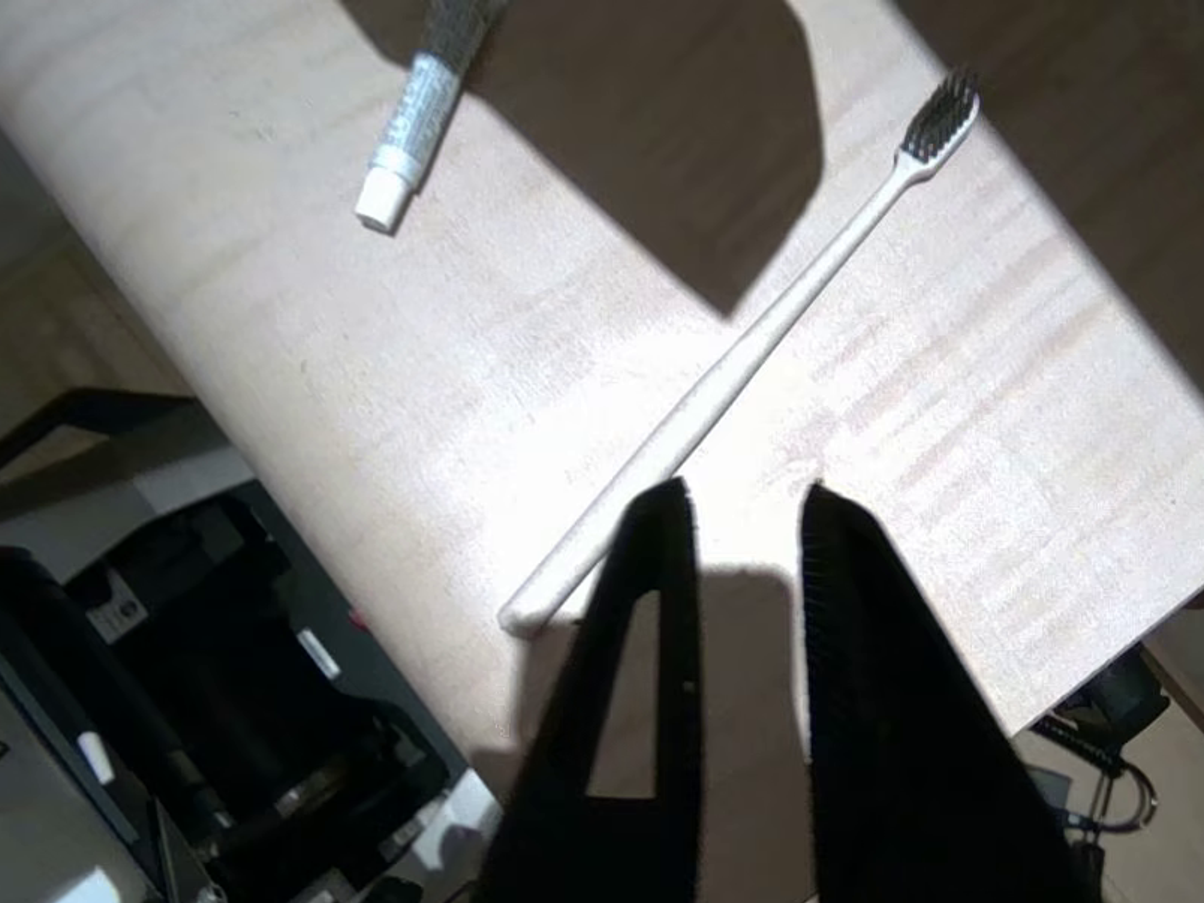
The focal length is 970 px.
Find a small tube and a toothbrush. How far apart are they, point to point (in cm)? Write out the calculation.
Small tube: pixel (411, 117), depth ≈ 23.6 cm
Toothbrush: pixel (950, 114), depth ≈ 23.3 cm
Offset in the image plane ≈ 13.1 cm
Depth offset = 23.6 - 23.3 = 0.3 cm
Distance = √(offset in the image plane² + depth offset²) = √(13.1² + 0.3²) = 13.1 cm
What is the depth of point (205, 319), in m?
0.244
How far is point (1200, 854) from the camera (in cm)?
95.4
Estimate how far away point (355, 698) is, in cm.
73.8
